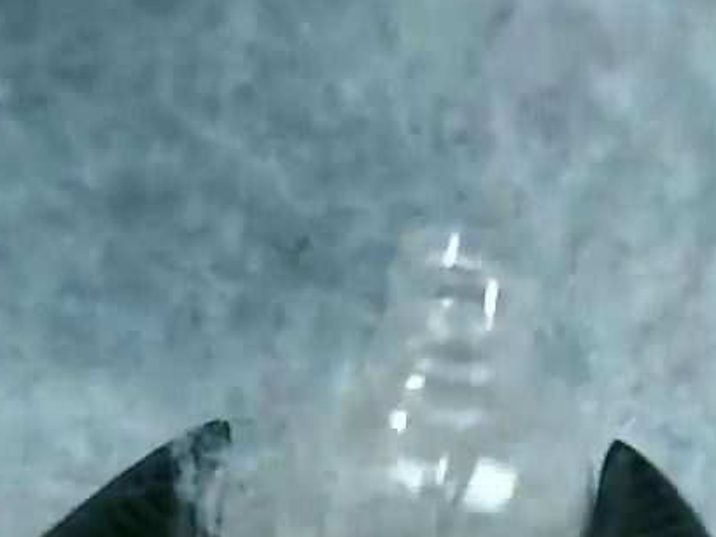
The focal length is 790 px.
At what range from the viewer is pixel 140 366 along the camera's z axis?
12.4 centimetres

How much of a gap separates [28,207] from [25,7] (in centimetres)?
2.8

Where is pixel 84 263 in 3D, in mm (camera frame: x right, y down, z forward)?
(-41, -1, 118)

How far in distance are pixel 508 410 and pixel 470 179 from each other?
0.124ft

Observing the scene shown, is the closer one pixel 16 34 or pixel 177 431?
pixel 16 34

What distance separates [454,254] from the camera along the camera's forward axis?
0.118 metres

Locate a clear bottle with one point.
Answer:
[435, 462]

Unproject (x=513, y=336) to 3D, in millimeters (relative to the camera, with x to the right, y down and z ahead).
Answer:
(24, 11, 123)

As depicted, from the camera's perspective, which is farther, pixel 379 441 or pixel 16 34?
pixel 379 441

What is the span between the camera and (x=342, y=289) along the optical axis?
0.393 feet

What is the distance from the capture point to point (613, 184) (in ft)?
0.377

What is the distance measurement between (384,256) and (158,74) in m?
0.041

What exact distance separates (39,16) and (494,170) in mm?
65

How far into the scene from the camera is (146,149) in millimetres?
112

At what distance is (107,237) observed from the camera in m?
0.116

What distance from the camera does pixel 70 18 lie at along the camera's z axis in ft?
0.345

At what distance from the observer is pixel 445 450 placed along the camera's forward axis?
0.123 meters
